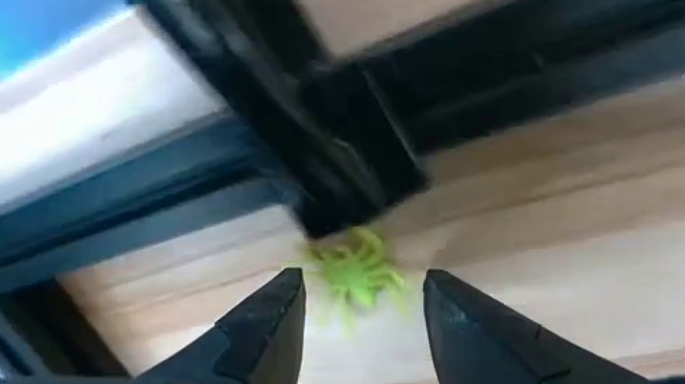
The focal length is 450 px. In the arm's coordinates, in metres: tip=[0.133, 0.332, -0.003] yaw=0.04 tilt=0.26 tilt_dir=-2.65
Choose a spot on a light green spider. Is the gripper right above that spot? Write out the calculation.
Light green spider: at (358, 272)
Going straight down, the gripper lands at: (373, 280)
Error right in the picture ~ -0.004 m
Error up in the picture ~ 0.002 m
Picture right, in the arm's axes = (cos(yaw), sin(yaw)) = (cos(0.04), sin(0.04)) = (0.999, 0.040)
Picture up, in the arm's axes = (-sin(yaw), cos(yaw)) = (-0.040, 0.999)
Move = error right * picture right + error up * picture up = -0.004 * (0.999, 0.040) + 0.002 * (-0.040, 0.999) = (-0.004, 0.002) m
Target = tip + move = (0.133, 0.332) + (-0.004, 0.002) = (0.129, 0.334) m
Length of the move = sqrt((-0.004)**2 + 0.002**2) = 0.004 m
Lined up (within 0.02 m)? 0.004 < 0.02, so yes
